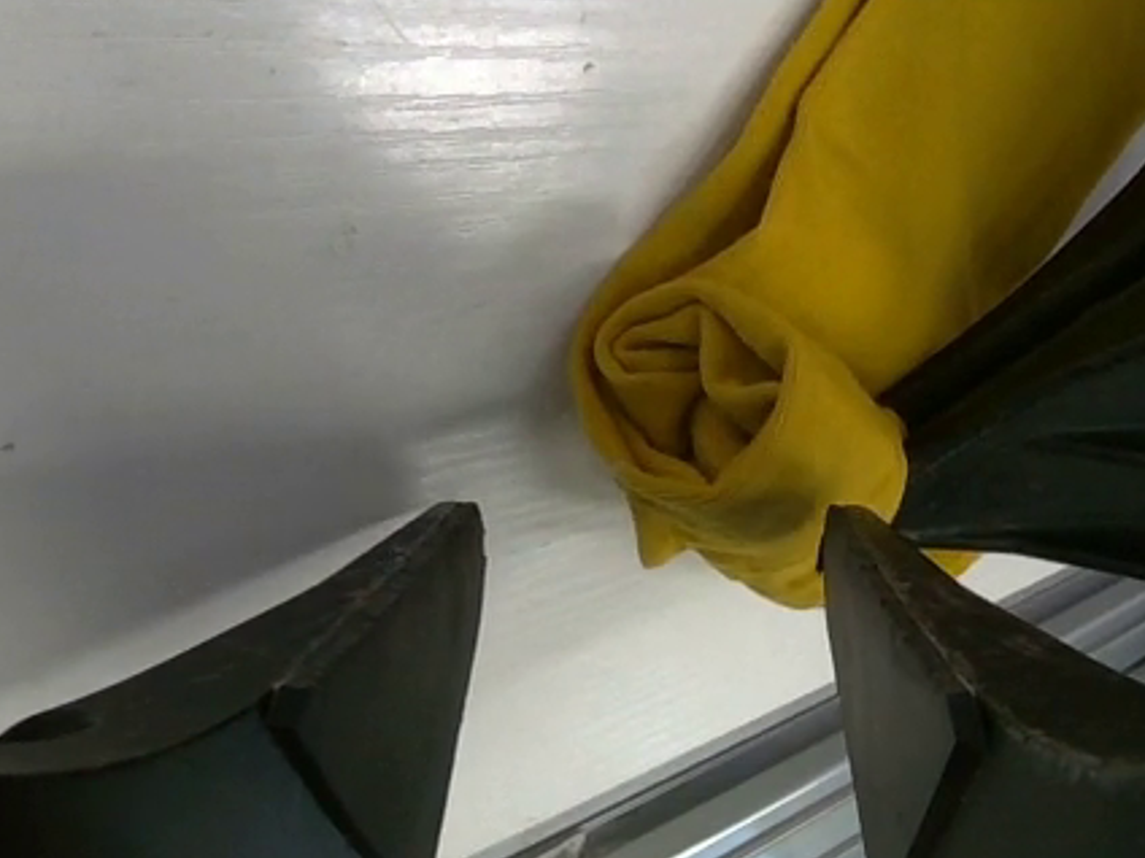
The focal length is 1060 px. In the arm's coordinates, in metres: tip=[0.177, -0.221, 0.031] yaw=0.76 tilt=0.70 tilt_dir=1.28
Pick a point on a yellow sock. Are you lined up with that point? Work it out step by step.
Yellow sock: pixel (1019, 6)
Spot straight below the gripper: (589, 465)
Error right in the picture ≈ 0.084 m
Error up in the picture ≈ 0.057 m
Picture right, in the arm's axes = (cos(yaw), sin(yaw)) = (cos(0.76), sin(0.76)) = (0.725, 0.689)
Picture up, in the arm's axes = (-sin(yaw), cos(yaw)) = (-0.689, 0.725)
Move = error right × picture right + error up × picture up = 0.084 × (0.725, 0.689) + 0.057 × (-0.689, 0.725) = (0.022, 0.099) m
Target = tip + move = (0.177, -0.221) + (0.022, 0.099) = (0.199, -0.122) m
Distance to move = √(0.022² + 0.099²) = 0.101 m
Lined up (within 0.02 m)? 0.101 ≥ 0.02, so no
